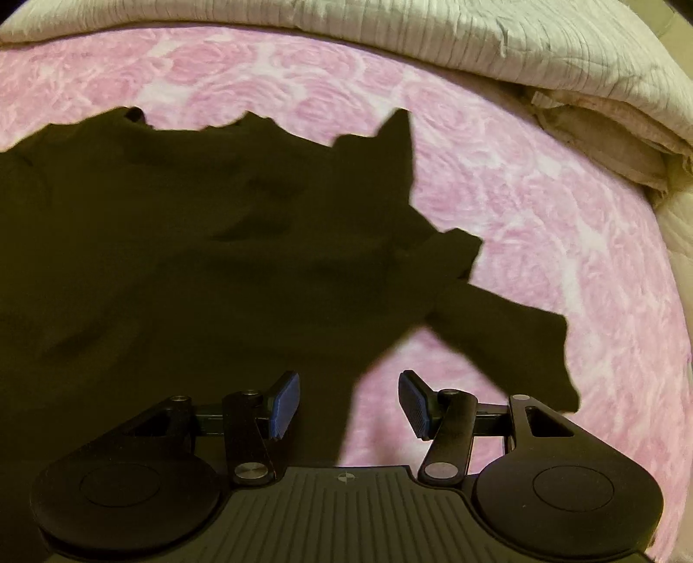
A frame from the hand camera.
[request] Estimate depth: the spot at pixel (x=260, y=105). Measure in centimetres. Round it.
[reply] 30
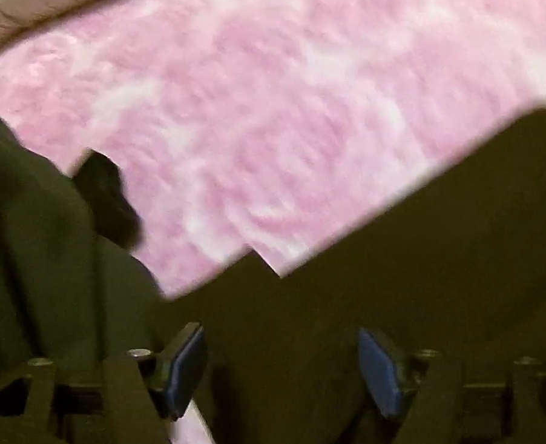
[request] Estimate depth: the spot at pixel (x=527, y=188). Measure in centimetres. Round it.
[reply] 18
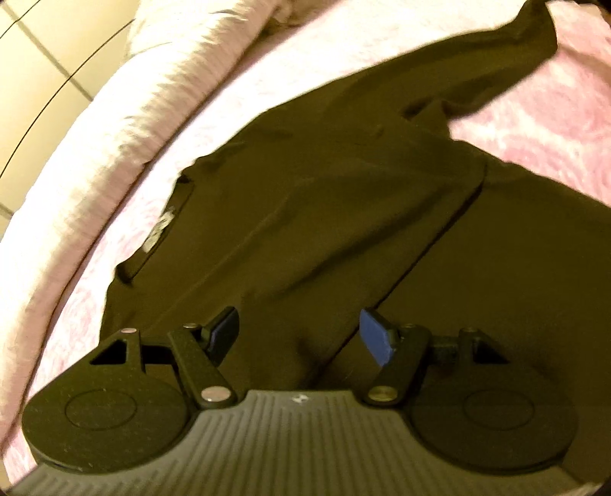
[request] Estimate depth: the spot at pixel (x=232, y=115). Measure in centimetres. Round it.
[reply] 38
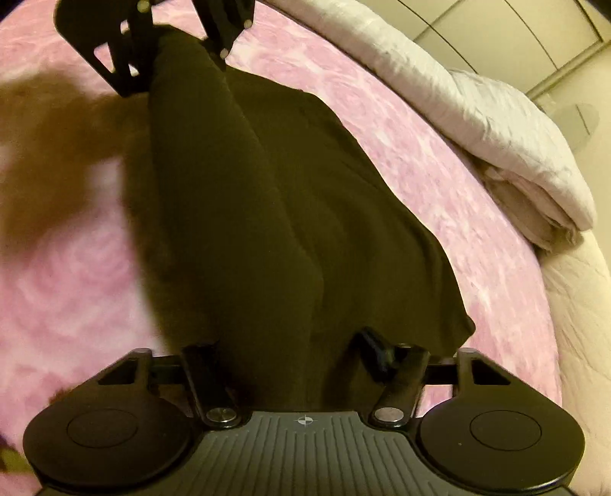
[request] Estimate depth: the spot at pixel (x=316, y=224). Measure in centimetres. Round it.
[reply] 18
